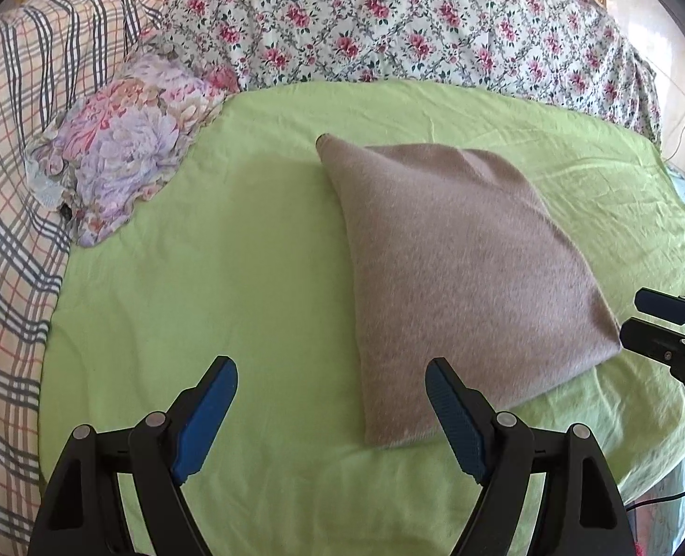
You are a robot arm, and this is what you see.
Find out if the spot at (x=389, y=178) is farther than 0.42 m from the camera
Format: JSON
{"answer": false}

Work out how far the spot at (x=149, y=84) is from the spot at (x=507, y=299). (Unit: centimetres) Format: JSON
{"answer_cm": 65.5}

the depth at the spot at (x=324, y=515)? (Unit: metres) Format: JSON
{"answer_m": 0.150}

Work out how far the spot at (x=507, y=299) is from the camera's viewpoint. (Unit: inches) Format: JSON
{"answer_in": 7.5}

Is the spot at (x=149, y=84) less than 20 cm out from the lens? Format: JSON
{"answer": false}

